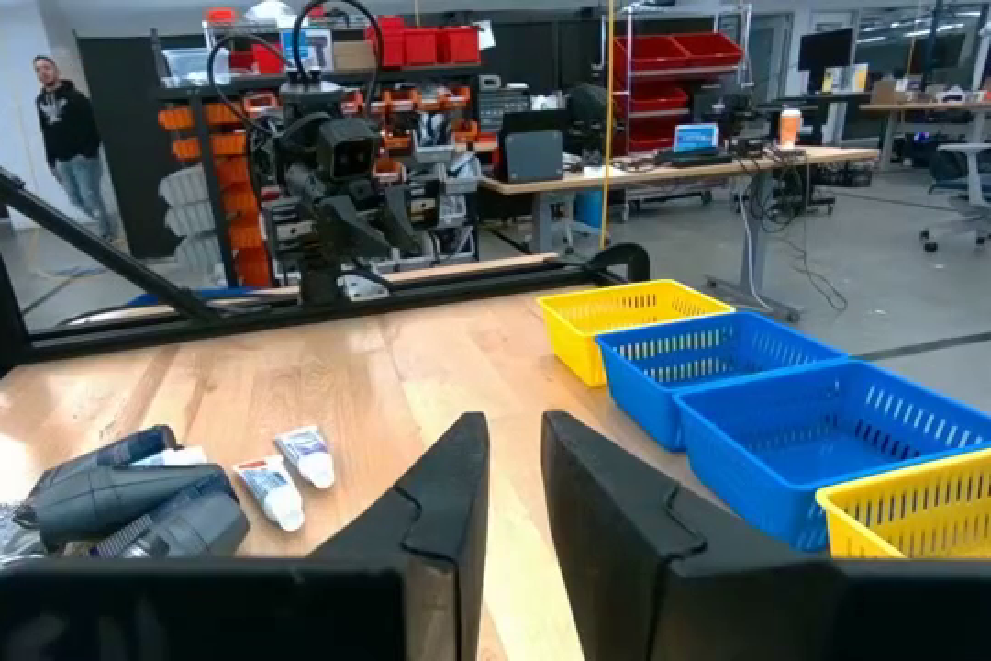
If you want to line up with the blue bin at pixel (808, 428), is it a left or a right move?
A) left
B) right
B)
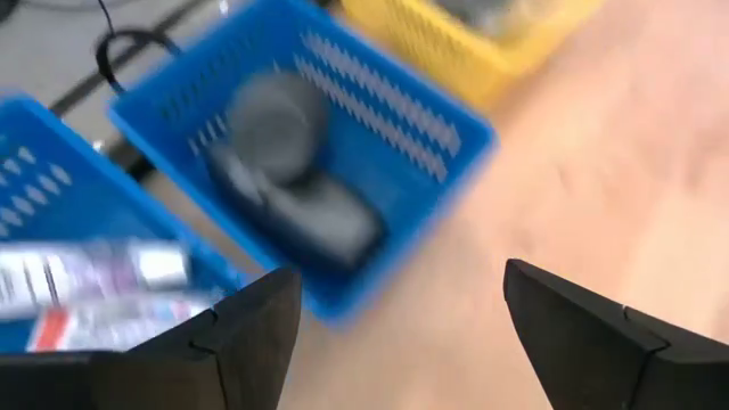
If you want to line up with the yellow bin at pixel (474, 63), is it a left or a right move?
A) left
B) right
B)
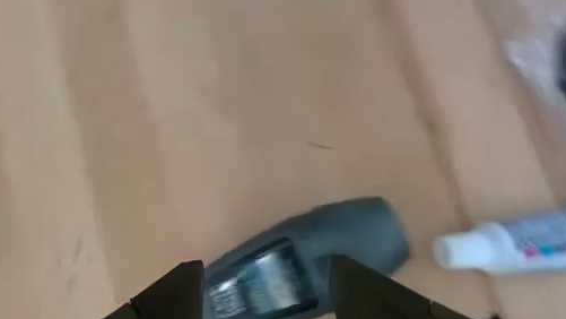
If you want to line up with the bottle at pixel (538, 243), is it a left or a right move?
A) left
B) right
B)
